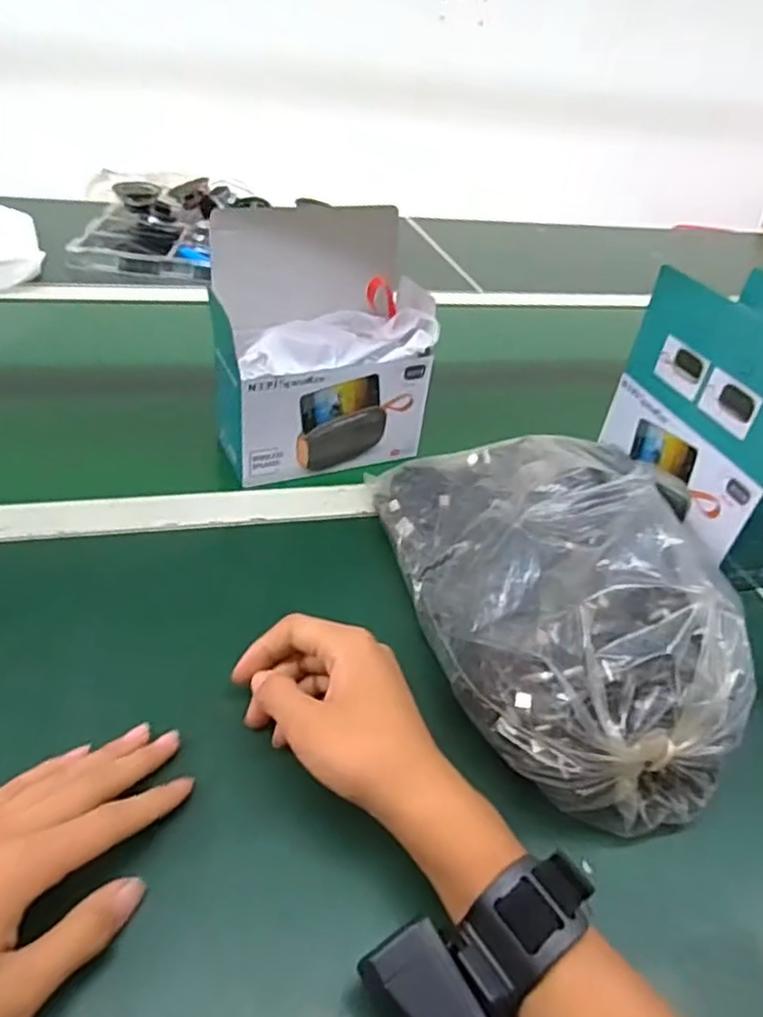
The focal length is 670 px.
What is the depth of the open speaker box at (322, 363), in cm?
56.9
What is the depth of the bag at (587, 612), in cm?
43.1
